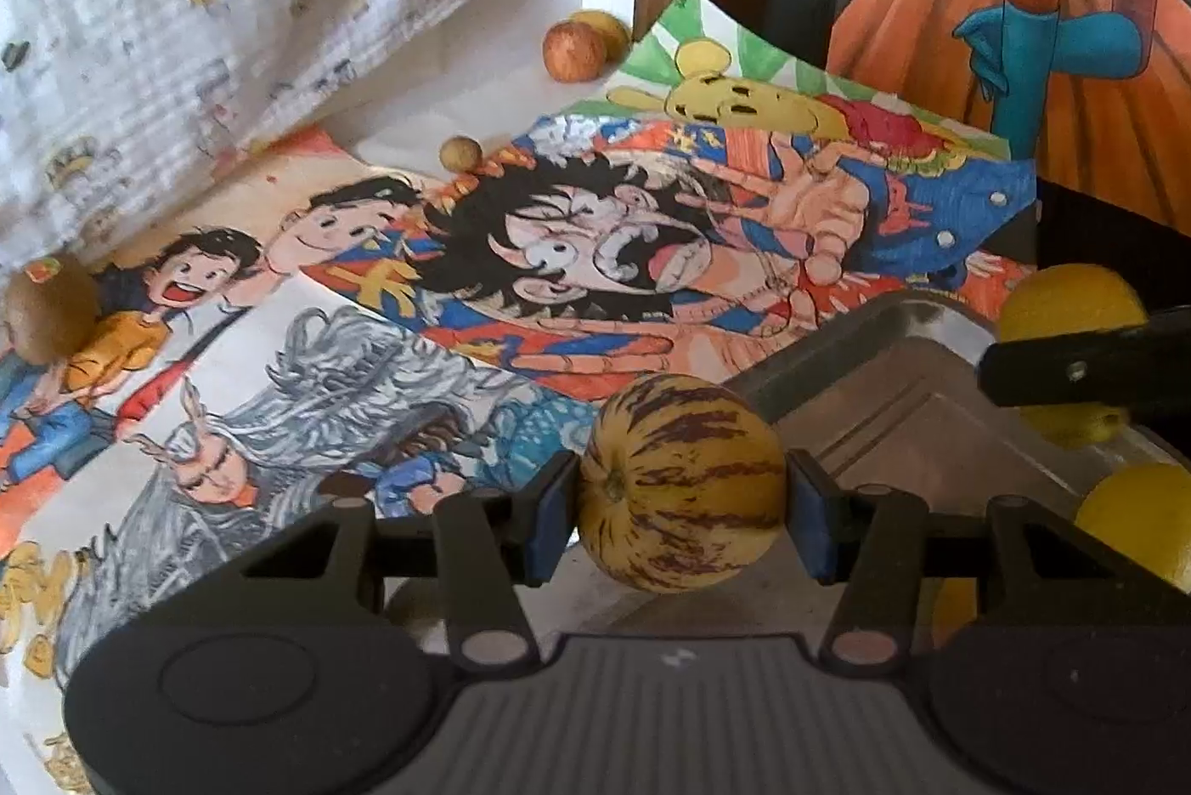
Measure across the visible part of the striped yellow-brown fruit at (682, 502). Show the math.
Actual size ≈ 4.6 cm
Endpoints: (682, 376), (682, 590)
Apparent size = 590 − 376 = 214 px
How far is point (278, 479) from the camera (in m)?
0.198
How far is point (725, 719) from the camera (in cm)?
4.9
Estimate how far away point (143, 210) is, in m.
0.271
